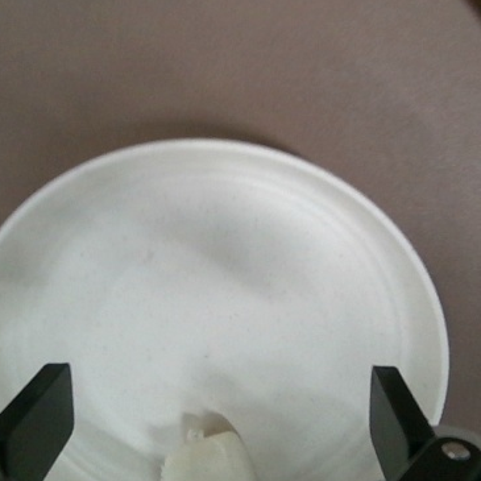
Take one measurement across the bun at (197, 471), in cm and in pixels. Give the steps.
Actual size ≈ 4.0 cm
Edges: (162, 471), (253, 471)
Size in pixels = 253 − 162 = 91 px
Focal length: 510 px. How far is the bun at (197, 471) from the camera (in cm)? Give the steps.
Depth = focal length × actual size ÷ size in pixels = 510 × 4.0 ÷ 91 = 22.4 cm
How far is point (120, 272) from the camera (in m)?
0.220
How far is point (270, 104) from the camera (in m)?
0.202
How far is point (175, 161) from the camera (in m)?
0.202
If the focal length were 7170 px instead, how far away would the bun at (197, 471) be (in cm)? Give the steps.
Depth = focal length × actual size ÷ size in pixels = 7170 × 4.0 ÷ 91 = 315.2 cm
